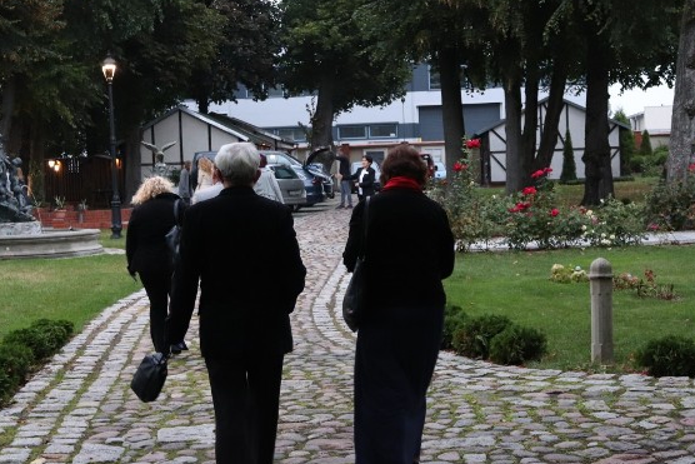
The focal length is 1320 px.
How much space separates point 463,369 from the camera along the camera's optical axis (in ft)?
35.7

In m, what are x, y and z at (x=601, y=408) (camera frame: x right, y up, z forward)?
(1.70, -1.18, 8.89)

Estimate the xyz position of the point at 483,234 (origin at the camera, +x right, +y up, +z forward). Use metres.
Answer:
(2.32, -0.04, 22.74)

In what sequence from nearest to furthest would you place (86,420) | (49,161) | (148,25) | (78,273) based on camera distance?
(86,420)
(78,273)
(148,25)
(49,161)

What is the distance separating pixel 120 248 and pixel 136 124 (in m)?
23.4

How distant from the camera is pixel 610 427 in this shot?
828cm

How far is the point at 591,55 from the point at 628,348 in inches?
930

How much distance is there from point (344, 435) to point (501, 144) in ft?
179

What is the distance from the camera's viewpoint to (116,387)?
1034 centimetres

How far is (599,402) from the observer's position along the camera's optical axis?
912cm

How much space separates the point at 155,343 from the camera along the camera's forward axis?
1148 centimetres

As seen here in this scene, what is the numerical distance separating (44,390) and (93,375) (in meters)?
0.75

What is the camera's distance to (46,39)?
35.0 m

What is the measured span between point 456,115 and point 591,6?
573 centimetres

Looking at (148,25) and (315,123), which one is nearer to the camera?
(148,25)

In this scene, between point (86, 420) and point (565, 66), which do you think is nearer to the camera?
point (86, 420)

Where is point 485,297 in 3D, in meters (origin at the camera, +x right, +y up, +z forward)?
(1.61, -0.76, 15.53)

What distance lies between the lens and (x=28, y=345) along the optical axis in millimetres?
11741

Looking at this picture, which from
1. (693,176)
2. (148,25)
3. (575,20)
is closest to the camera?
(693,176)

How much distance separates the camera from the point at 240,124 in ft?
215

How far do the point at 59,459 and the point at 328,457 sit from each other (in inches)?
62.3

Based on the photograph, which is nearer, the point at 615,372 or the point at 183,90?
the point at 615,372

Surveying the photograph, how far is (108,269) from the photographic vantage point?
21.1m
